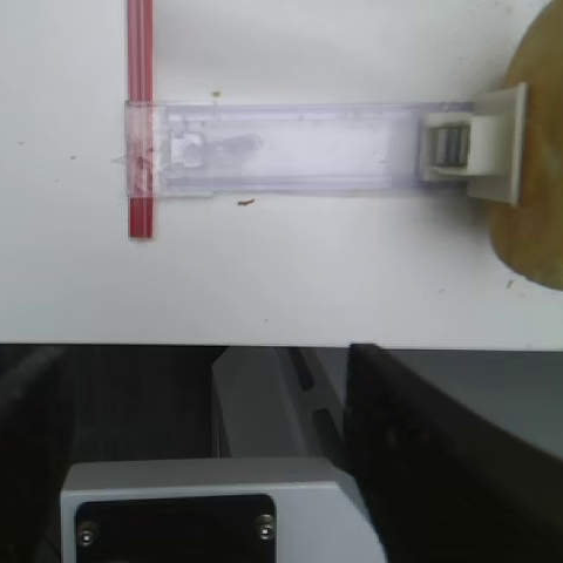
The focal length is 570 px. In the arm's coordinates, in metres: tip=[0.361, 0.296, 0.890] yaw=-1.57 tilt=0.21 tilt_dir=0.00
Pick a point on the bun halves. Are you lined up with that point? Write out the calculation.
Bun halves: at (548, 175)
Spot straight below the gripper: (205, 268)
Gap right in the image ≈ 0.102 m
Gap up in the image ≈ 0.042 m
Image right, in the arm's axes = (cos(yaw), sin(yaw)) = (cos(-1.57), sin(-1.57)) = (0.001, -1.000)
Image up, in the arm's axes = (-sin(yaw), cos(yaw)) = (1.000, 0.001)
Move = gap right * image right + gap up * image up = 0.102 * (0.001, -1.000) + 0.042 * (1.000, 0.001) = (0.042, -0.102) m
Goal = tip + move = (0.361, 0.296) + (0.042, -0.102) = (0.403, 0.194) m
Distance to move = sqrt(0.042^2 + (-0.102)^2) = 0.110 m
Lined up (within 0.02 m)? 0.110 >= 0.02, so no
